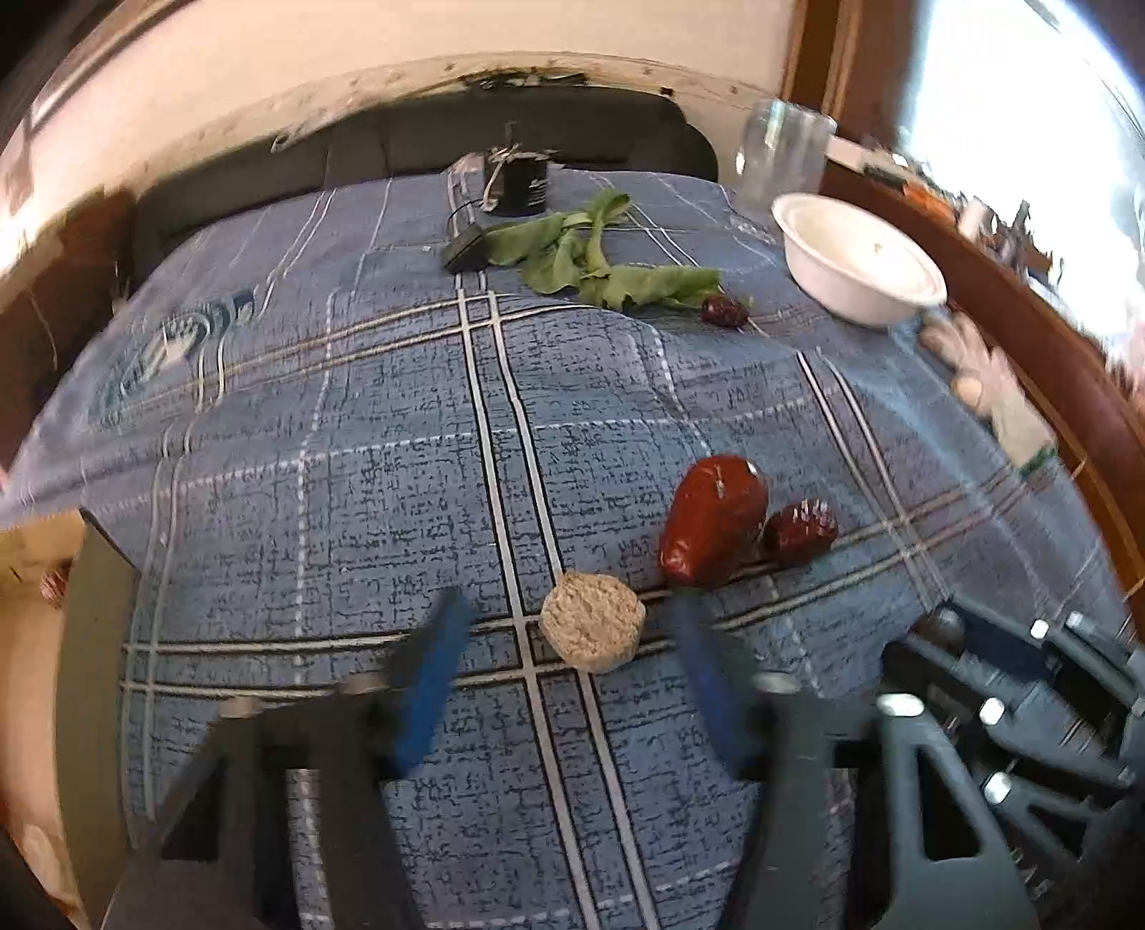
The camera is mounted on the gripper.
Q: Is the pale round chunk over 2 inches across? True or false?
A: False.
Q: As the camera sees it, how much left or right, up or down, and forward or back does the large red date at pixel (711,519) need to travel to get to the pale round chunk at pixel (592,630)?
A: 1.4 inches left; 1.1 inches down; 0.6 inches back.
